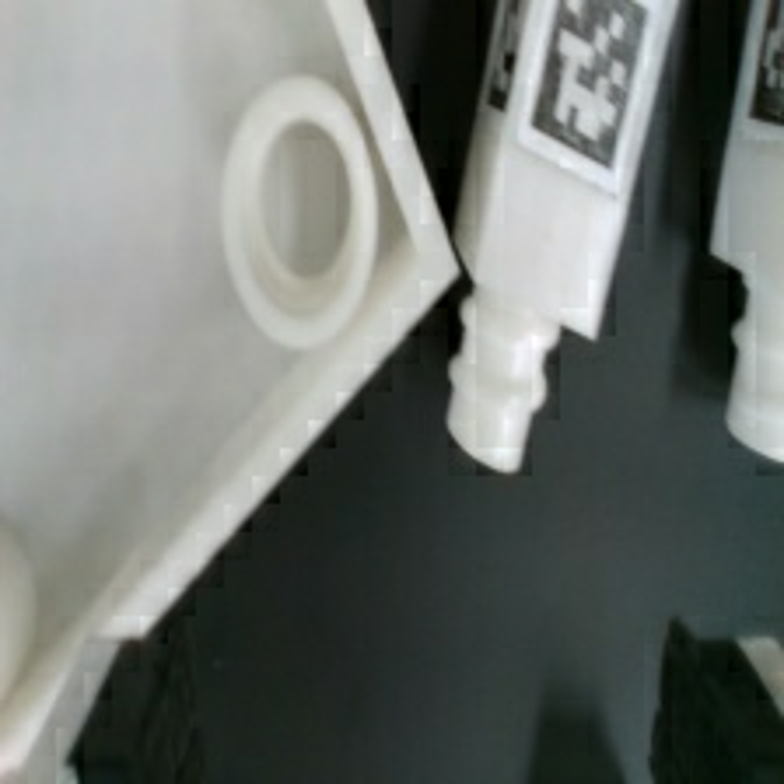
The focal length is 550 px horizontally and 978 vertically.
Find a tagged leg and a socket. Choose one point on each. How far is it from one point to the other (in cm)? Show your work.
Tagged leg: at (551, 211), depth ≈ 11.8 cm
Socket: at (299, 211), depth ≈ 14.4 cm
Difference in the image plane ≈ 5.9 cm
Depth difference = 14.4 - 11.8 = 2.6 cm
Straight-line distance = sqrt(difference in the image plane^2 + depth difference^2) = sqrt(5.9^2 + 2.6^2) = 6.4 cm
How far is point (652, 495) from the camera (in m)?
0.169
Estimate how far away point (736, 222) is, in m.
0.140
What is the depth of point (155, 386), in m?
0.152
